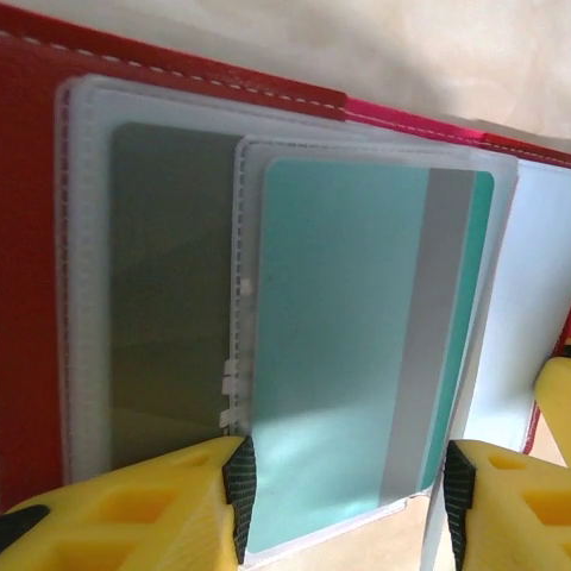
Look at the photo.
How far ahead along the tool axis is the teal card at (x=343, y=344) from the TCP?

Around 1.3 centimeters

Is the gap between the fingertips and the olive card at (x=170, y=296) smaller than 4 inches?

Yes

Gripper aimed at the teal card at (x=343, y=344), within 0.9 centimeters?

No

